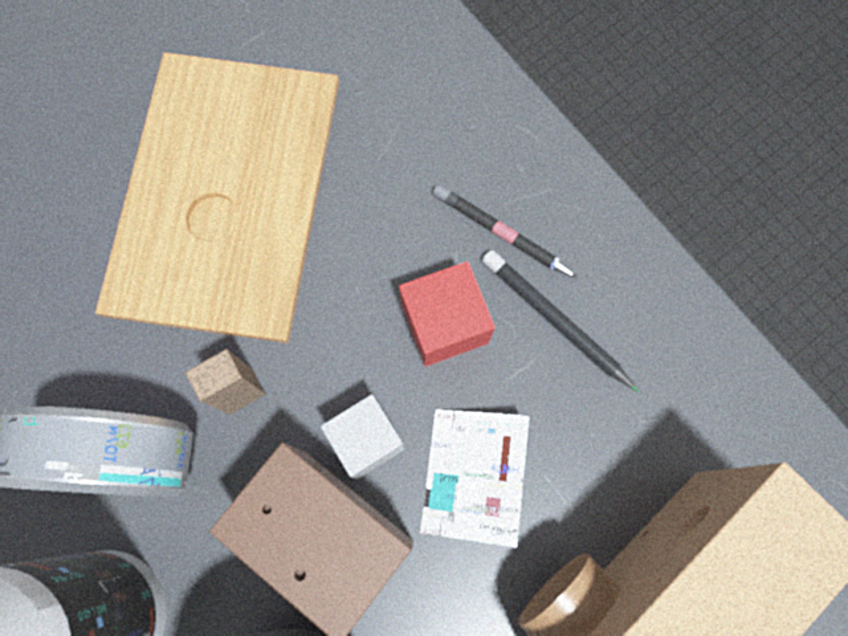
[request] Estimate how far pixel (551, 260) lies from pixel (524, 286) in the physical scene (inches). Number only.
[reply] 0.9
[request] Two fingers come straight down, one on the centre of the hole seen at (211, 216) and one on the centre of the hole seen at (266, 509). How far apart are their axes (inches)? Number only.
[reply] 6.6
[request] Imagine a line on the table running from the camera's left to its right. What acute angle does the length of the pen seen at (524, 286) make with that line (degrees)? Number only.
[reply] 44
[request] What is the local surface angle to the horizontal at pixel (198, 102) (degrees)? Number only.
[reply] 0
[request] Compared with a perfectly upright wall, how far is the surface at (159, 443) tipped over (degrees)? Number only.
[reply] 30
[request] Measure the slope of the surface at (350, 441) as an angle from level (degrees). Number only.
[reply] 0
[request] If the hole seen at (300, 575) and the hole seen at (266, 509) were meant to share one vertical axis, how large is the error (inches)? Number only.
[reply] 1.2
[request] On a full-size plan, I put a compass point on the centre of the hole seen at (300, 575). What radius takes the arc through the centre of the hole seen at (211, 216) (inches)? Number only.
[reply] 7.8
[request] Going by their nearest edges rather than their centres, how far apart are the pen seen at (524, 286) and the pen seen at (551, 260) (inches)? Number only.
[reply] 0.4
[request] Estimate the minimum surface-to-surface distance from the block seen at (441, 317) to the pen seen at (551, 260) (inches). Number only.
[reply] 1.3
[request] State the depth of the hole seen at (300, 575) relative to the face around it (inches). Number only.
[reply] 0.3
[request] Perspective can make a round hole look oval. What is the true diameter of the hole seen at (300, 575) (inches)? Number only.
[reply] 0.2
